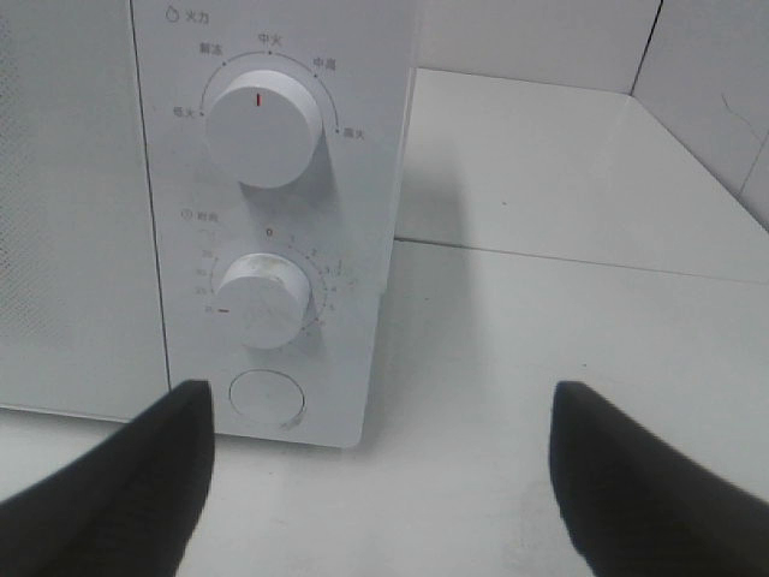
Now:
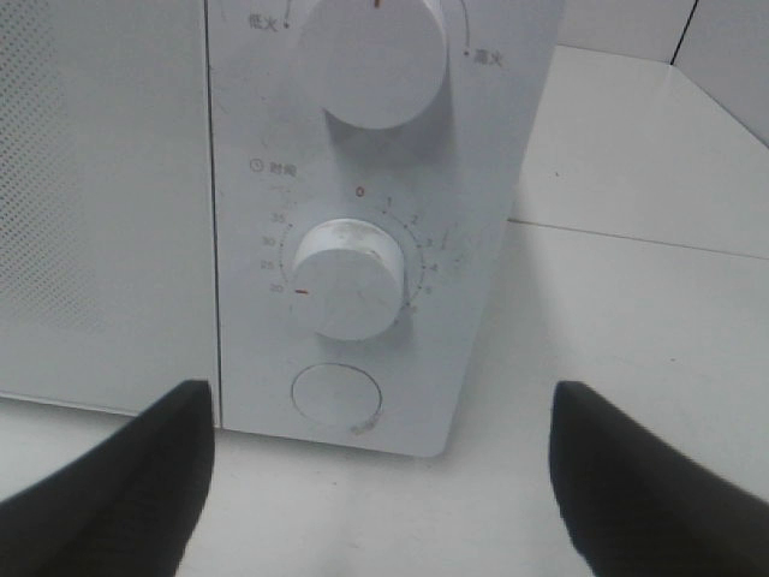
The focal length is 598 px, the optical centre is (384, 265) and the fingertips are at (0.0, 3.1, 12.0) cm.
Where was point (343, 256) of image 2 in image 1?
[253, 282]
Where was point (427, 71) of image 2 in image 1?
[300, 147]
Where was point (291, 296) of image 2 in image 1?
[215, 314]
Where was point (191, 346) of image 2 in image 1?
[144, 359]
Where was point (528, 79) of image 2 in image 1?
[386, 148]
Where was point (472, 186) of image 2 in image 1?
[355, 225]
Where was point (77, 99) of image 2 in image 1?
[44, 160]
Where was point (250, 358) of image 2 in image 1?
[193, 368]
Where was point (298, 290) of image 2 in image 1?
[221, 309]
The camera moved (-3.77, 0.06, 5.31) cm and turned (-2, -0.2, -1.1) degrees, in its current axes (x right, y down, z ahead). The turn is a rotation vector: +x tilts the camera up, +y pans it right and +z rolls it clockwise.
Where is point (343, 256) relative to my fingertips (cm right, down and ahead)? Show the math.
Match in image 1: (253, 282)
Lens distortion: small
Corrected for the turn = (253, 282) rotated by (2, 0.2, 1.1) degrees = (255, 259)
Shift in x = 255 - 343 = -88 px
Pixels from centre = 255 - 384 = -129 px
Depth = (focal length · move right - pixels from centre · move ahead) / shift = (598 · (-3.77) - (-129) · 5.31) / (-88) = (-2254.46 - (-684.99)) / (-88) = -1569.47 / (-88) = 17.8 cm
Right of the camera = (x - centre x) · depth / focal length = (343 - 384) · 17.8 / 598 = -1.2 cm
Down from the camera = (y - centre y) · depth / focal length = (256 - 265) · 17.8 / 598 = -0.3 cm
From the fingertips = (right, down, depth) - fingertips = (-1.2, -0.3, 17.8) - (0.0, 3.1, 12.0) = (-1.2, -3.4, 5.8) cm
Between the fingers? no
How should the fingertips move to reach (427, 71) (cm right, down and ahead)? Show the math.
Match in image 1: (300, 147)
Lens distortion: small
Corrected for the turn = (300, 147) rotated by (2, 0.2, 1.1) degrees = (304, 124)
Shift in x = 304 - 427 = -123 px
Pixels from centre = 304 - 384 = -80 px
Depth = (focal length · move right - pixels from centre · move ahead) / shift = (598 · (-3.77) - (-80) · 5.31) / (-123) = (-2254.46 - (-424.8)) / (-123) = -1829.66 / (-123) = 14.9 cm
Right of the camera = (x - centre x) · depth / focal length = (427 - 384) · 14.9 / 598 = 1.1 cm
Down from the camera = (y - centre y) · depth / focal length = (71 - 265) · 14.9 / 598 = -4.8 cm
From the fingertips = (right, down, depth) - fingertips = (1.1, -4.8, 14.9) - (0.0, 3.1, 12.0) = (1.1, -7.9, 2.9) cm
Between the fingers? no
